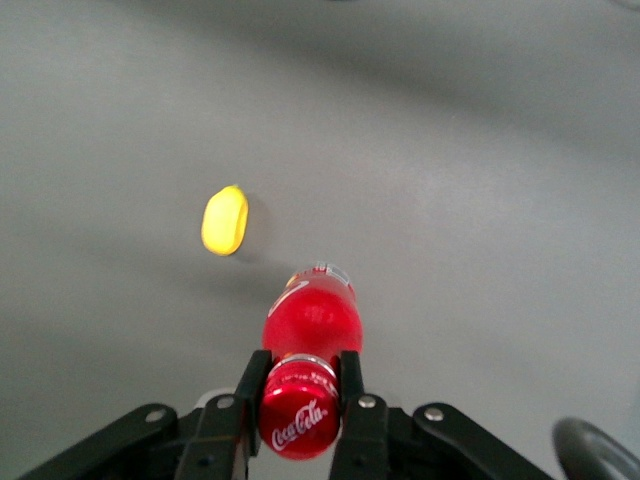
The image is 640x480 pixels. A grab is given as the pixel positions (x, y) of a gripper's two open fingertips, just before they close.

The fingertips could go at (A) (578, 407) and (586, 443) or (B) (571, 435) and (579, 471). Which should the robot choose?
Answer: A

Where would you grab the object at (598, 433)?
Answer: [[580, 412], [582, 440]]

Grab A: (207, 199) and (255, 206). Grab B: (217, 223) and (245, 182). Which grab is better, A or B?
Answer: A

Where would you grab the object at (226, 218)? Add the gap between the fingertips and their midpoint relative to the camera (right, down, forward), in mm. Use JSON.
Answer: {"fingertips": [[197, 209], [261, 229]], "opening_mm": 86, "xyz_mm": [-120, -27, 486]}

